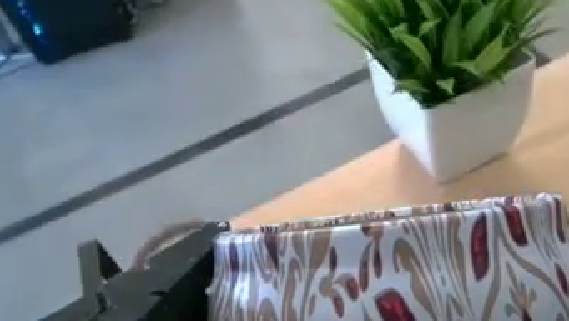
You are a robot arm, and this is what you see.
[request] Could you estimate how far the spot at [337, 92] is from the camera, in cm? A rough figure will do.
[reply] 198 cm.
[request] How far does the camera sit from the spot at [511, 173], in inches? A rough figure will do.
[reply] 12 in.
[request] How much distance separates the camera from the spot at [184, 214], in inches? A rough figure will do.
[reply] 68 in.
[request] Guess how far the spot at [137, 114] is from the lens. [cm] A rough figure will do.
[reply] 217 cm.
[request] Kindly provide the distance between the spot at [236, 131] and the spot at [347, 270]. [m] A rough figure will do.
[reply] 1.90 m.
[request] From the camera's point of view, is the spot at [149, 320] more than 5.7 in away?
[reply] No.
